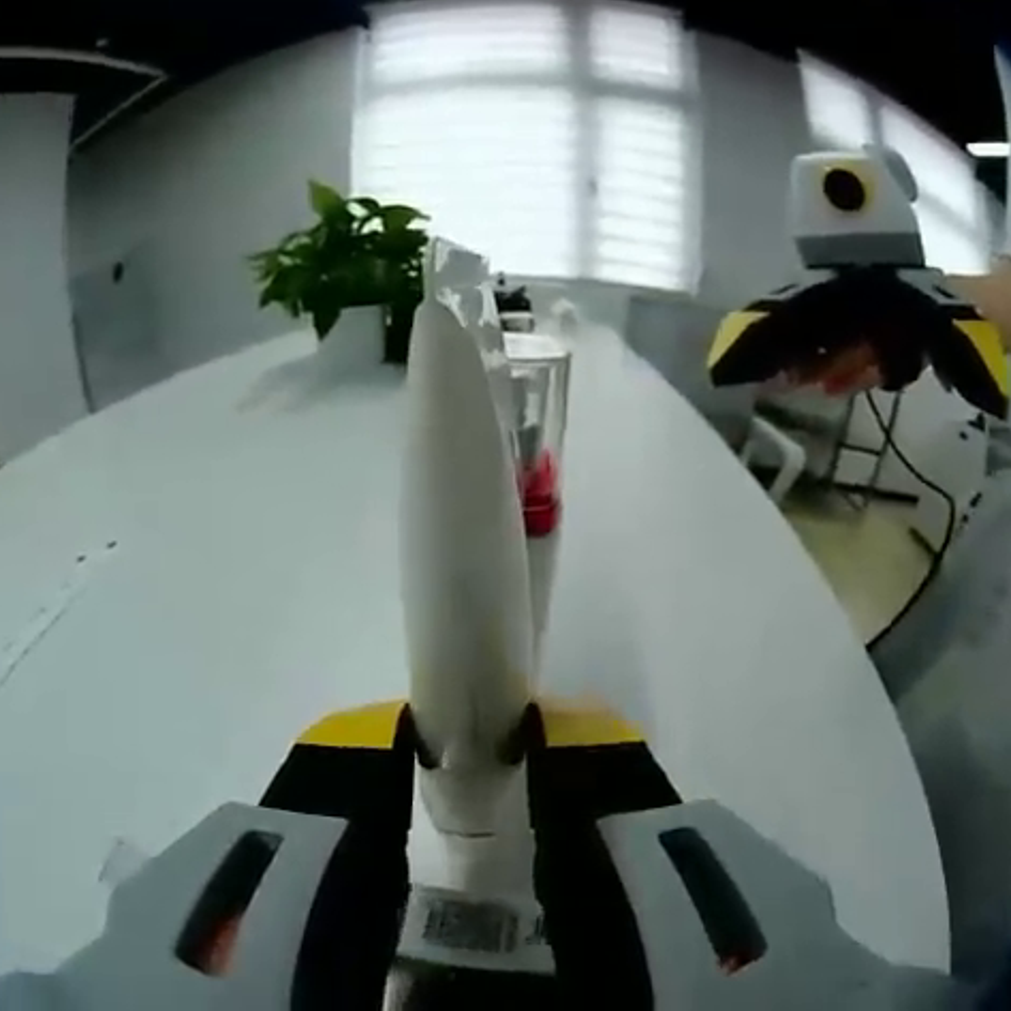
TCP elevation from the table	3.1 inches
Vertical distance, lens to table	7.3 inches
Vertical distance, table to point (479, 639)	4.7 inches
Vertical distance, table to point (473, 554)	5.4 inches
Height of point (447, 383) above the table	6.5 inches
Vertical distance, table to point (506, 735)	3.7 inches
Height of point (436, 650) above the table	4.6 inches
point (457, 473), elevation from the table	6.0 inches
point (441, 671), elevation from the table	4.4 inches
